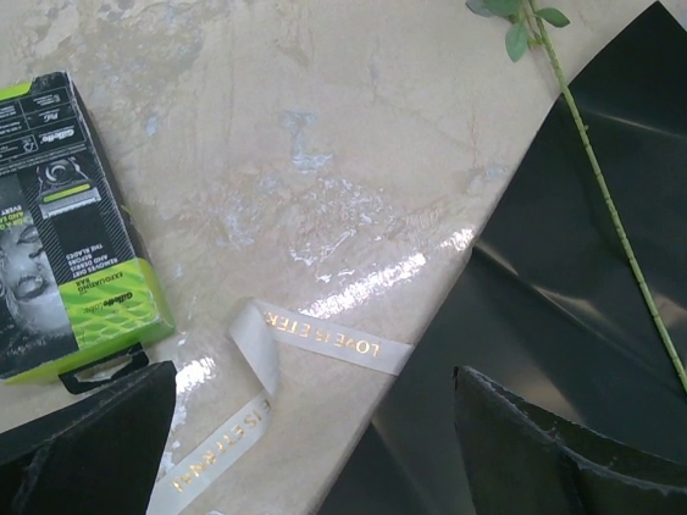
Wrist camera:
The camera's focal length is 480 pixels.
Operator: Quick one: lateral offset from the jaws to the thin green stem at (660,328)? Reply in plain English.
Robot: Approximately 11.0 inches to the right.
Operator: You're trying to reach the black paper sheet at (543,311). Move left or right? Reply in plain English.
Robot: Right, no doubt.
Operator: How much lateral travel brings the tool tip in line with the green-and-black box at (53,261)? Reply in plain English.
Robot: I'd say 6.5 inches to the left.
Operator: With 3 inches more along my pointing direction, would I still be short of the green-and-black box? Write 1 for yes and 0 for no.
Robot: 1
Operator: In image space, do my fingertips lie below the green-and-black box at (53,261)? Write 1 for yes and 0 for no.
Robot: 1.
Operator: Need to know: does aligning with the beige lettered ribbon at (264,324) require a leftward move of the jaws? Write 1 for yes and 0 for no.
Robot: 1
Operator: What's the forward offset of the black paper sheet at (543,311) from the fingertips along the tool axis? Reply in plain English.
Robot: It's 6.5 inches.
